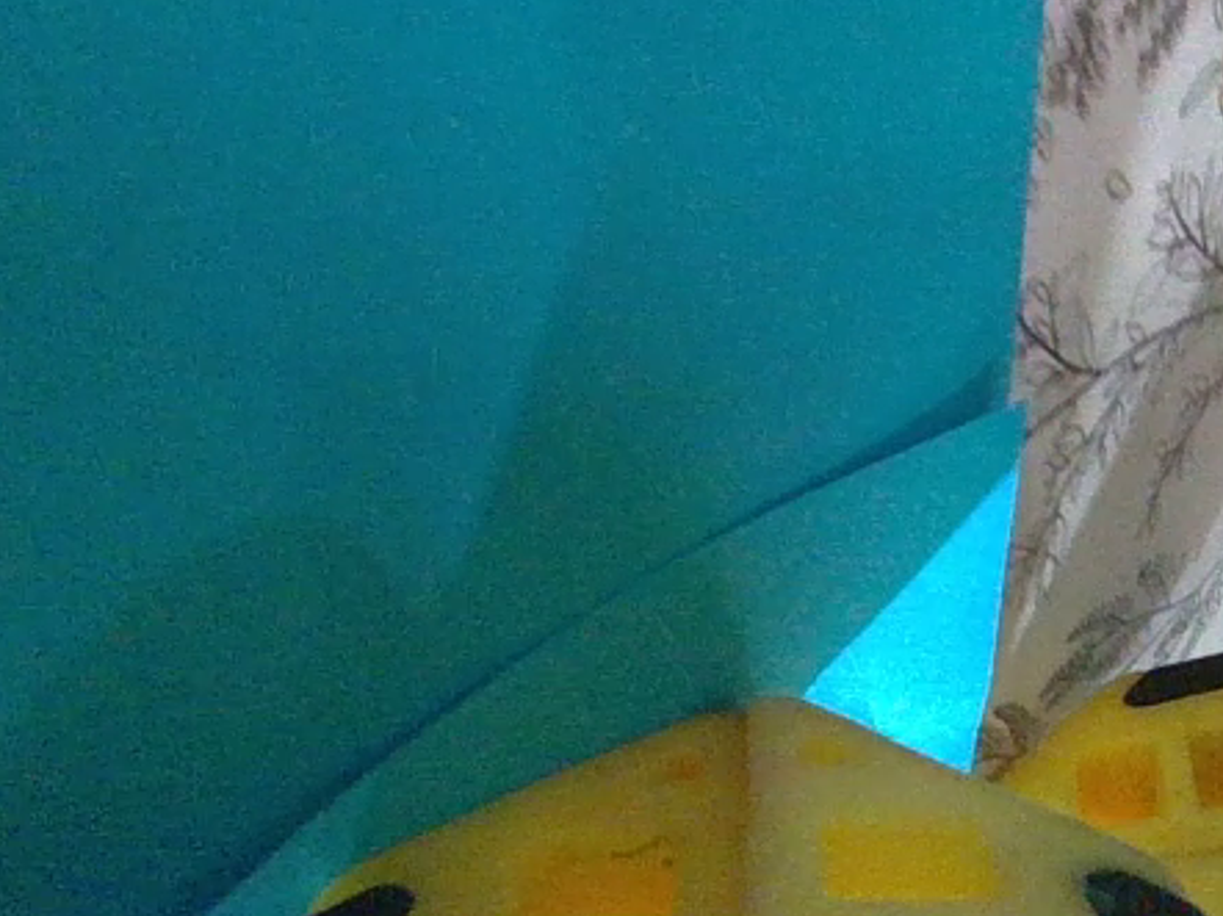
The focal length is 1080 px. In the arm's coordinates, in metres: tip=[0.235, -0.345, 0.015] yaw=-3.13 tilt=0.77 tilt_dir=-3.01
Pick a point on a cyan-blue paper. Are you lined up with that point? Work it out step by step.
Cyan-blue paper: at (430, 145)
Going straight down, the gripper lands at: (741, 752)
Offset right in the picture: about -0.023 m
Offset up in the picture: about 0.056 m
Picture right, in the arm's axes = (cos(yaw), sin(yaw)) = (cos(-3.13), sin(-3.13)) = (-1.000, -0.012)
Picture up, in the arm's axes = (-sin(yaw), cos(yaw)) = (0.012, -1.000)
Move = offset right * picture right + offset up * picture up = -0.023 * (-1.000, -0.012) + 0.056 * (0.012, -1.000) = (0.024, -0.056) m
New position = tip + move = (0.235, -0.345) + (0.024, -0.056) = (0.259, -0.401) m
Distance to move = sqrt(0.024^2 + (-0.056)^2) = 0.061 m
Lined up (within 0.02 m)? 0.061 >= 0.02, so no
